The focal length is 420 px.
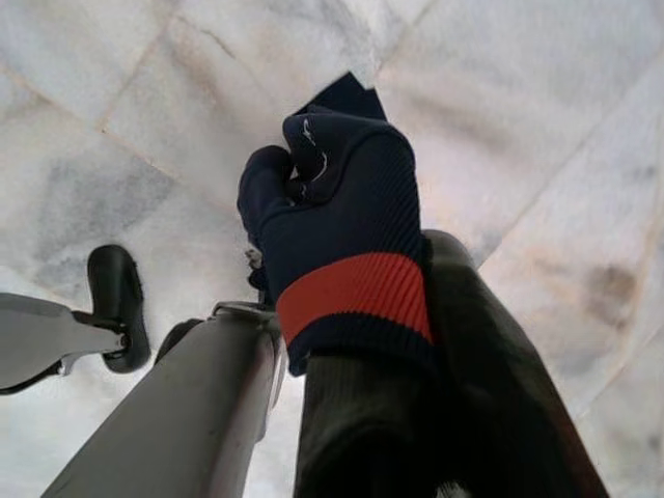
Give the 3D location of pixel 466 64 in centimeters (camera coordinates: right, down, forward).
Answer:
(20.0, -27.1, 62.8)

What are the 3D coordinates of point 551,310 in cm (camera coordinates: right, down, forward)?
(36.2, 10.9, 69.6)

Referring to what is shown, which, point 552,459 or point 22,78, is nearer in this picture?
point 552,459

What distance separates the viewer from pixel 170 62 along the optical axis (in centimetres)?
59.7

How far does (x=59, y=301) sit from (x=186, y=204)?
0.815 ft

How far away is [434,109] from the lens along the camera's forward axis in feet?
2.078

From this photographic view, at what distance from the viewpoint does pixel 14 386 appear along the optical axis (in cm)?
38.8

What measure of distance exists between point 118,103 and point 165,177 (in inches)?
4.80

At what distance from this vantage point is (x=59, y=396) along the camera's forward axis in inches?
26.04

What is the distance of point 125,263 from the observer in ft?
2.011

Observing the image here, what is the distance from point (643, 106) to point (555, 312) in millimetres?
353

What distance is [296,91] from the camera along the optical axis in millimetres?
616

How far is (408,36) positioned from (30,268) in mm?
661

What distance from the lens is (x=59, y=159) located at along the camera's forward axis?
1.986 ft

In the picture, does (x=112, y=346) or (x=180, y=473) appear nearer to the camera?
(x=180, y=473)

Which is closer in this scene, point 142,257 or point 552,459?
point 552,459

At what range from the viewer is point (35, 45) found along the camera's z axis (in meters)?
0.582

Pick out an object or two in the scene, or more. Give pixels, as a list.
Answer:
- dark navy garment (342,209)
